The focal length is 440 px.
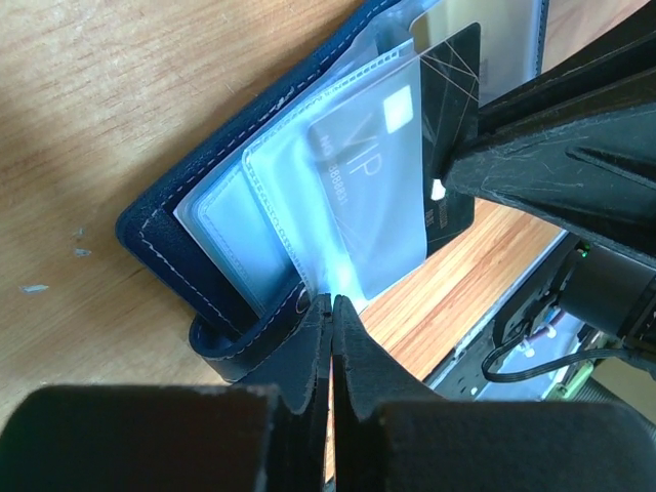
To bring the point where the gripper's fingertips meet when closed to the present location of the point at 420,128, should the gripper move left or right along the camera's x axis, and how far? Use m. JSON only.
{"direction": "right", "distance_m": 0.025}

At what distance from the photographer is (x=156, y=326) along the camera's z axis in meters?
0.113

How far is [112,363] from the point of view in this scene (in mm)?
109

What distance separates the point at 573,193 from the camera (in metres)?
0.137

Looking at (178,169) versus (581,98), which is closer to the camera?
(178,169)

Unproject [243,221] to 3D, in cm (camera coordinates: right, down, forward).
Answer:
(-2.0, -0.6, 10.3)

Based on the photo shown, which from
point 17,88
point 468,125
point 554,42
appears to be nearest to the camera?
point 17,88

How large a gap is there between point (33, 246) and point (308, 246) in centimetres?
6.2

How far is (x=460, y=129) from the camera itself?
13.4 centimetres

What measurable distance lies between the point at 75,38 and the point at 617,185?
5.67 inches

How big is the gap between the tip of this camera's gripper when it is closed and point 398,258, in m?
0.029

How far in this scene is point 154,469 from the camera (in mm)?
29

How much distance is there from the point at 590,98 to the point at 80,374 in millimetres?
150

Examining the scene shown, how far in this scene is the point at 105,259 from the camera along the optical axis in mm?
96

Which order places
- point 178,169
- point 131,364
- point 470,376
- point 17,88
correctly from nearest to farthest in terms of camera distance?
point 17,88 < point 178,169 < point 131,364 < point 470,376

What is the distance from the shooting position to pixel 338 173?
0.115 m

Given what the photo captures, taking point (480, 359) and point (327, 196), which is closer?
point (327, 196)

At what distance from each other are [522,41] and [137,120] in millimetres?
133

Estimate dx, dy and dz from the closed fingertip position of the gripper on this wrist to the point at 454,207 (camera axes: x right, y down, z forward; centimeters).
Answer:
(4.5, -3.3, 0.9)

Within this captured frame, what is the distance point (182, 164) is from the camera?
0.094 metres

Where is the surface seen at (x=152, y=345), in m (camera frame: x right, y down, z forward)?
(-0.046, 0.026, 0.116)

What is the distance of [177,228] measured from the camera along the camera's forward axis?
3.70 inches

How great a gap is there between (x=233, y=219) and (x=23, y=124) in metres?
0.042

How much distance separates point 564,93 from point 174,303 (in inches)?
5.08

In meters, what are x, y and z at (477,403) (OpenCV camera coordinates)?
(0.011, 0.012, 0.032)

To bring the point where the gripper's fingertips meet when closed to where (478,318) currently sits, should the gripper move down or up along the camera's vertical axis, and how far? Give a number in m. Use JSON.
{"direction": "down", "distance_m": 0.031}

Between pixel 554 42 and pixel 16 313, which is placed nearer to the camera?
pixel 16 313
